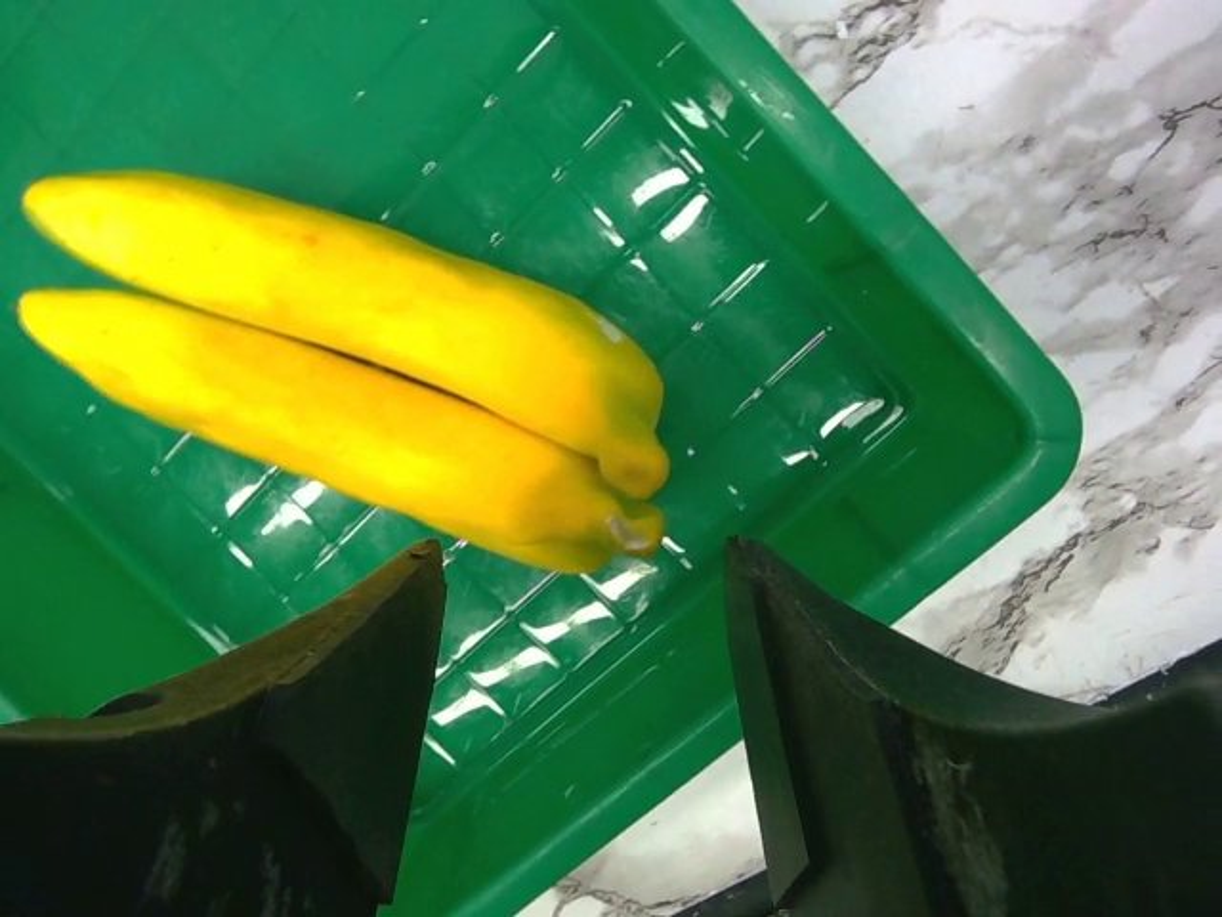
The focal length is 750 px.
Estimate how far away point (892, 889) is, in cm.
6.5
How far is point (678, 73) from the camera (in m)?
0.169
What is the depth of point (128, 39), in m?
0.210
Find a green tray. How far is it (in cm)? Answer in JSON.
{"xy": [802, 325], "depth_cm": 20.9}
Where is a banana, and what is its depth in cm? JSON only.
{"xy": [346, 365], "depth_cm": 19.2}
